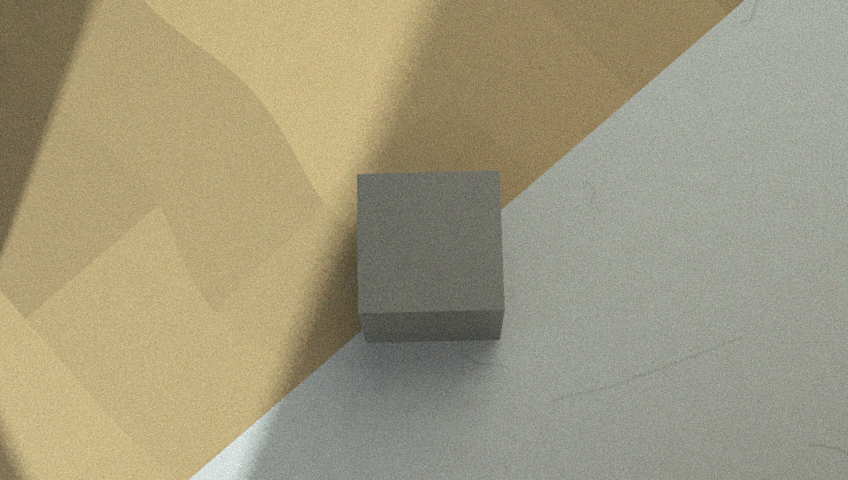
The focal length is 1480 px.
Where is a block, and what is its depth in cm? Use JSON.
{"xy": [430, 256], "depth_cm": 41.1}
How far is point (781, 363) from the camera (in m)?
0.44
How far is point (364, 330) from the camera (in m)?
0.43
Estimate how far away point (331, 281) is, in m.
0.45
